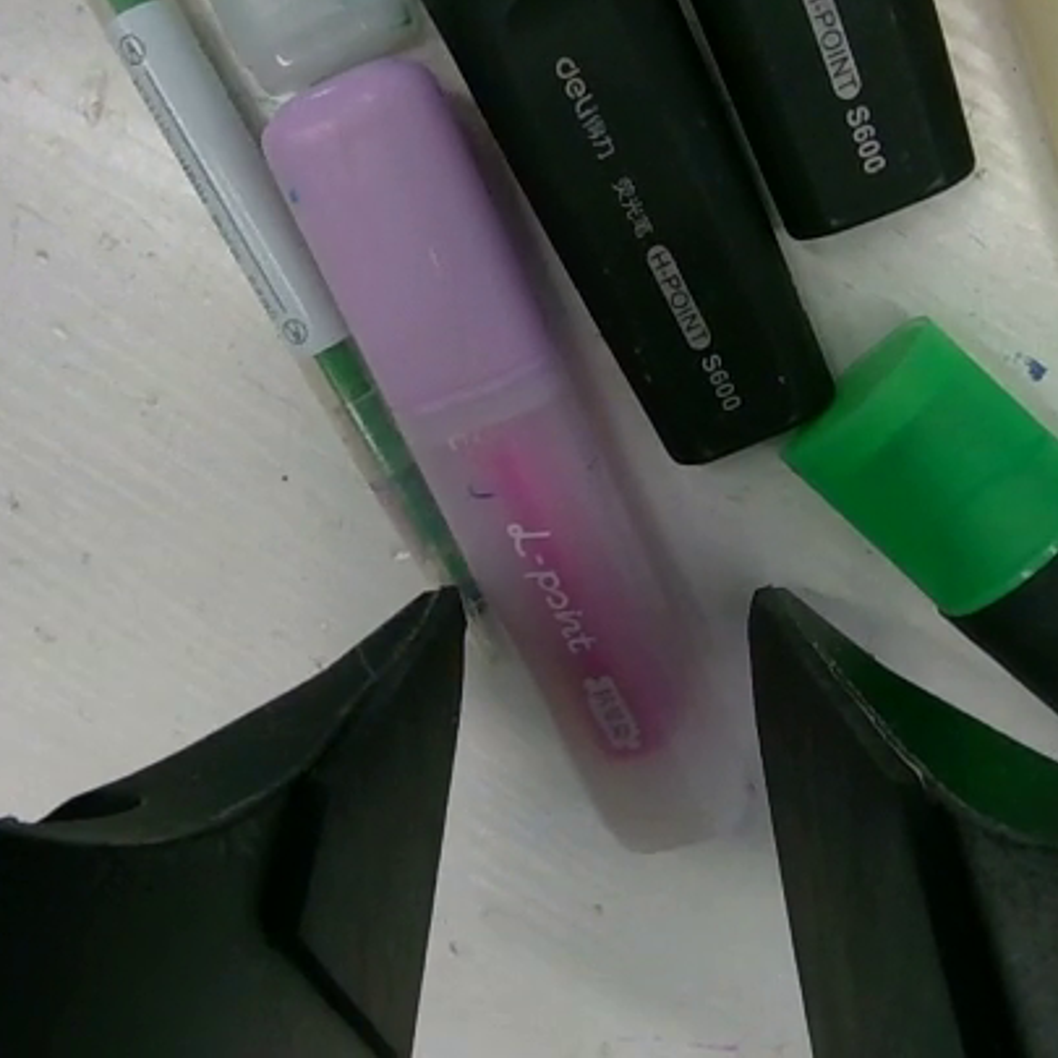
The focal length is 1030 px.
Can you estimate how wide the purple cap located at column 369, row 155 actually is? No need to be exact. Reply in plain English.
The width of the purple cap located at column 369, row 155 is 1 inch.
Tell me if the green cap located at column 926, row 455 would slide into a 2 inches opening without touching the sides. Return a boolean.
true
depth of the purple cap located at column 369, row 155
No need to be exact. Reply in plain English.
The purple cap located at column 369, row 155 sits 5 inches from the camera.
